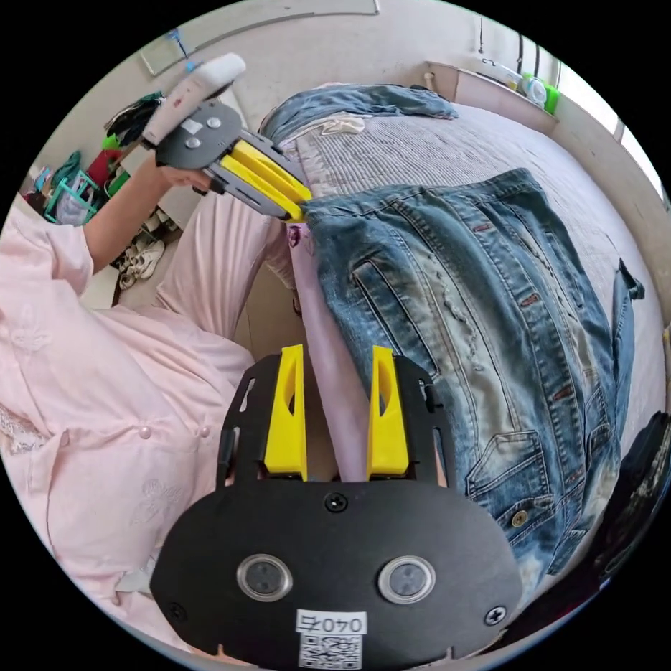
| direct distance the surface at (x=396, y=242)–the surface at (x=424, y=201) | 10.5 centimetres |
| range to the surface at (x=333, y=224) | 23.3 centimetres |
| the surface at (x=393, y=448) or the surface at (x=313, y=172) farther away | The surface at (x=313, y=172) |
